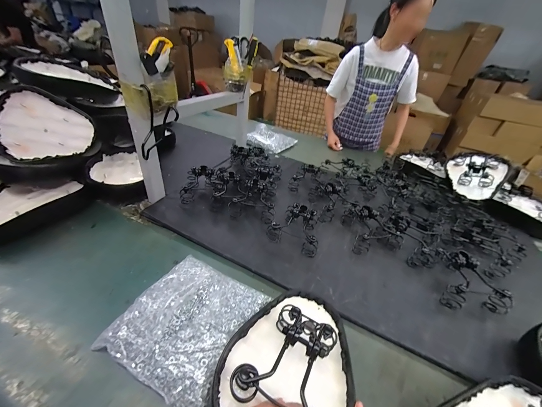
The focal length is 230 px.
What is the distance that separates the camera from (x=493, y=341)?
508 mm

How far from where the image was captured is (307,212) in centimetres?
68.1

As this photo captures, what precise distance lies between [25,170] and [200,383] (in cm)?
77.3

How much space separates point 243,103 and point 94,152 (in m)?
0.598

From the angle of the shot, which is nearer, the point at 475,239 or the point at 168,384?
the point at 168,384

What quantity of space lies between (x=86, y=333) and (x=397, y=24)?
4.933 ft

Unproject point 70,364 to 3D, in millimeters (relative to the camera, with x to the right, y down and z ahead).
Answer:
(-360, 290, 410)

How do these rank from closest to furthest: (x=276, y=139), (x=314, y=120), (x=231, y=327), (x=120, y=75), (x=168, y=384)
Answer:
(x=168, y=384), (x=231, y=327), (x=120, y=75), (x=276, y=139), (x=314, y=120)

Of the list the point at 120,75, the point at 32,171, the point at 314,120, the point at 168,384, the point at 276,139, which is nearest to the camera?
the point at 168,384

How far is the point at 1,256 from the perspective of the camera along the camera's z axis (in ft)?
1.923

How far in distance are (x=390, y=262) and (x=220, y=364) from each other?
0.532 meters

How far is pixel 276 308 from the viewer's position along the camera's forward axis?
18.52 inches

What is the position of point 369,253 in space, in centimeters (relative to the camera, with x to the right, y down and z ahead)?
(29.6, 14.9, 68.2)

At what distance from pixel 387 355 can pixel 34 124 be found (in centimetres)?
109.1

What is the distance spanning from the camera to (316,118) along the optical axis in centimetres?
222.0

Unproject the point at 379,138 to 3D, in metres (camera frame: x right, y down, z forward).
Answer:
(0.631, -0.379, 1.328)

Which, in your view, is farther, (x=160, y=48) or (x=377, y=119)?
(x=377, y=119)

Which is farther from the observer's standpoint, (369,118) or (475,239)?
(369,118)

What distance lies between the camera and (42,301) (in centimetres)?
48.5

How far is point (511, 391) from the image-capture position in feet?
1.294

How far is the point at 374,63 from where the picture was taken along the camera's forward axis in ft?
3.651

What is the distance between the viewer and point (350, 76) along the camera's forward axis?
3.889ft

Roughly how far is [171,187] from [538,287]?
46.94 inches
